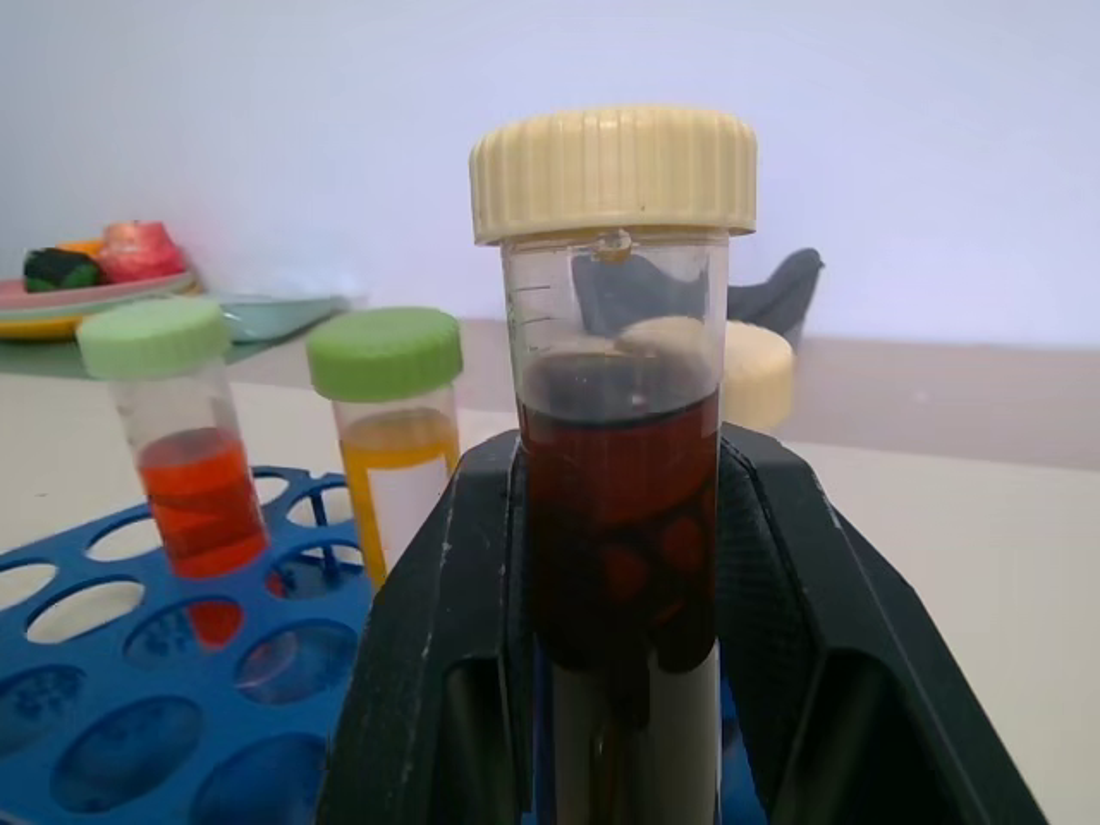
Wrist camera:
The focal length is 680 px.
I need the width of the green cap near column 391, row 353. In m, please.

approximately 0.033 m

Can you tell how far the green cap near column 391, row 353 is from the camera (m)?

approximately 0.145 m

